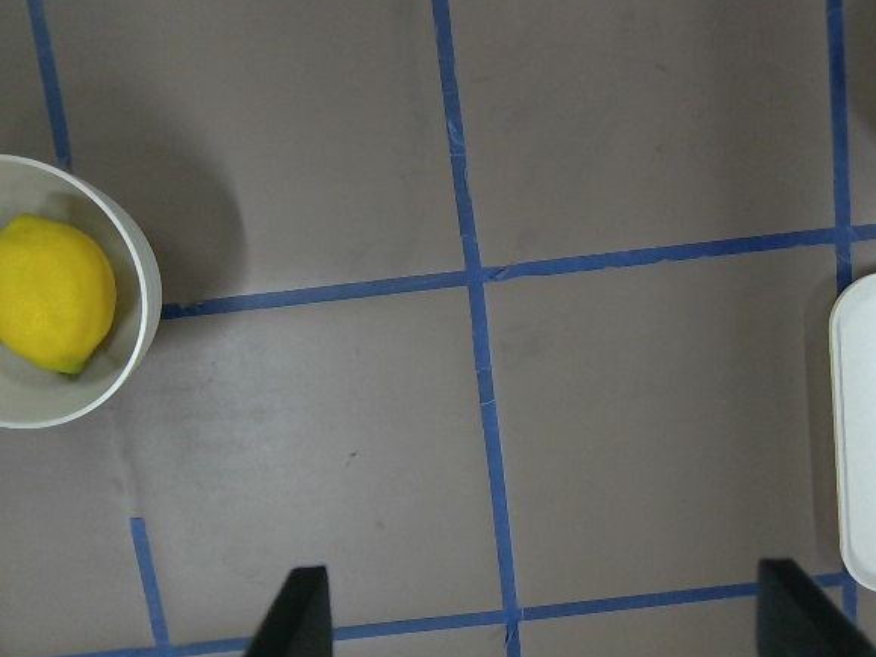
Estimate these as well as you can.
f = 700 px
1. Can you confirm the bowl @ (38, 397) lies to the right of the end effector?
No.
2. How far away along the pointing direction is the bowl @ (38, 397) from the gripper fingertips (centimetres)? Leave out the unit.
25.6
